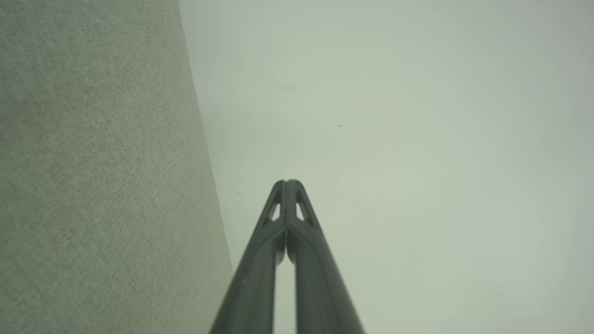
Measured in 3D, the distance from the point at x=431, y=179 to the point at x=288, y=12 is 48.3cm.
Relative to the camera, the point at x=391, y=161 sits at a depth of 60.0cm.
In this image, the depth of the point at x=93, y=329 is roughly 15.1cm.
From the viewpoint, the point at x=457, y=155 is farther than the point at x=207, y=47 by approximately 12.3cm.
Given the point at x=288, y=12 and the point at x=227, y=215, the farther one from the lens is the point at x=227, y=215.
